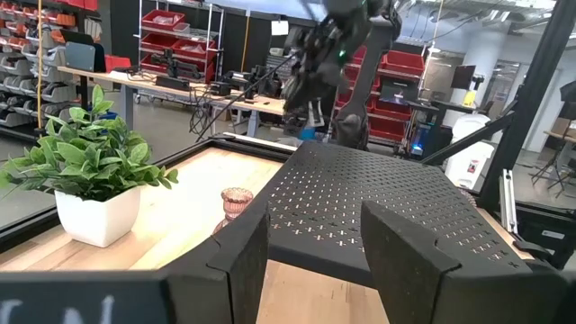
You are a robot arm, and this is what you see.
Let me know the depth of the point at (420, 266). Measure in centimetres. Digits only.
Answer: 6.7
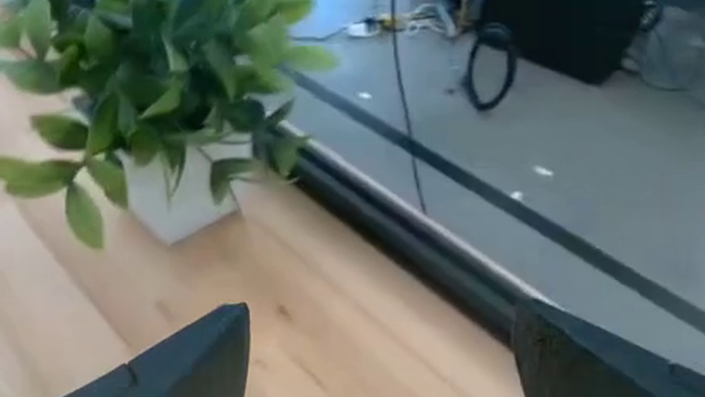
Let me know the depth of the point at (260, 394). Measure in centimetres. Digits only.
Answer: 21.9
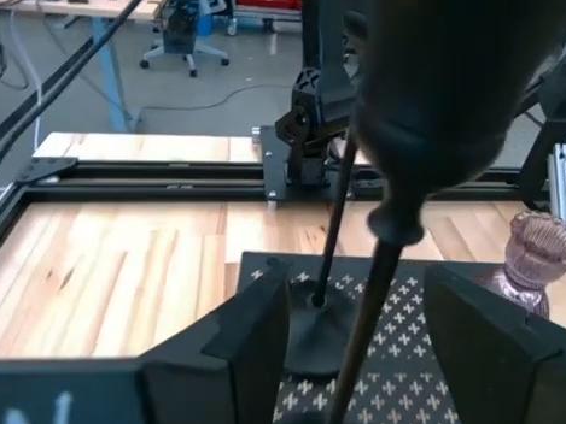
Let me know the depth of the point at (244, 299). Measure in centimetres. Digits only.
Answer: 8.2
